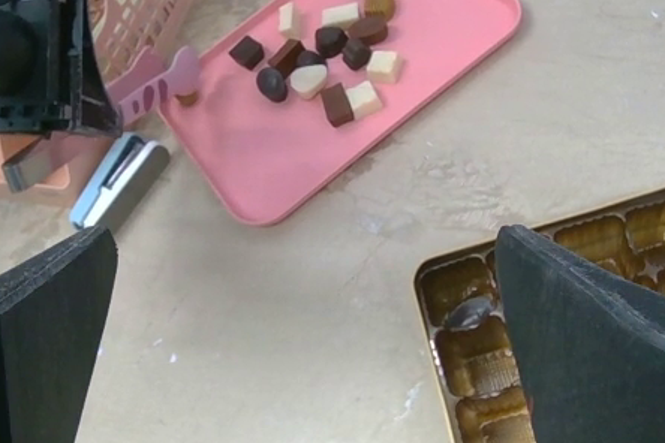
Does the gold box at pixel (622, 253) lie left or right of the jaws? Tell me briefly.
Going by the photo, right.
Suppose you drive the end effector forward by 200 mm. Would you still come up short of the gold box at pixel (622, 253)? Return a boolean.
false
